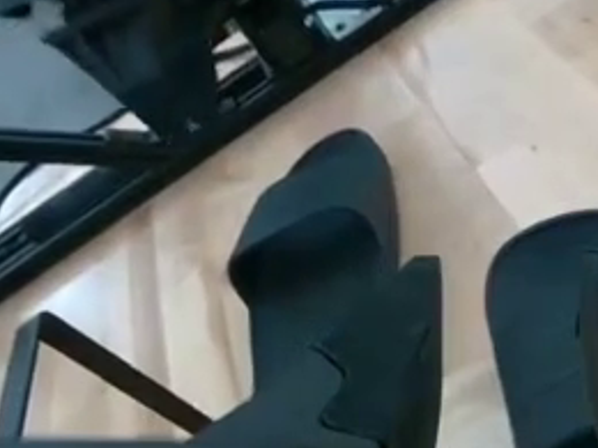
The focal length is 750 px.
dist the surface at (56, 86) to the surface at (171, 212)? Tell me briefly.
Roughly 304.8 cm.
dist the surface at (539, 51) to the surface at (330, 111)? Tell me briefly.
Roughly 17.6 cm.
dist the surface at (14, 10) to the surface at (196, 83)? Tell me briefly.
Roughly 11.3 cm.
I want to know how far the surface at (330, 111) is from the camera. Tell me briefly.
The depth is 59.2 cm.
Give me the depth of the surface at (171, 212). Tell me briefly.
Estimated at 63.2 cm.
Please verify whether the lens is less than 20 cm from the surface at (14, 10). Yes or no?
no
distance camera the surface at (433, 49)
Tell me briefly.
56.4 cm, roughly.
